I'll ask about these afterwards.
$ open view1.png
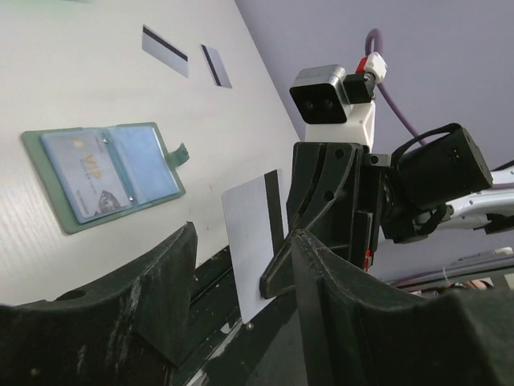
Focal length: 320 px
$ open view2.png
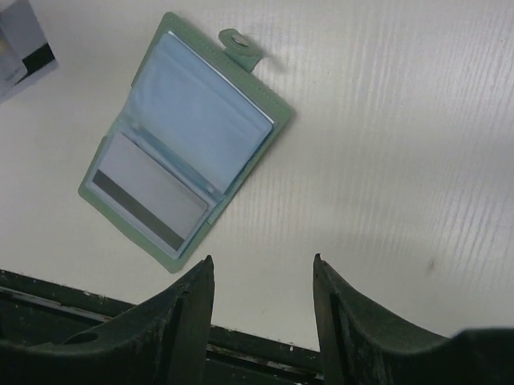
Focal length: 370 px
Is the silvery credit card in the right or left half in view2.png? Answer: left
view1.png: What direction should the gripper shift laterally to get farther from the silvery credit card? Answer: right
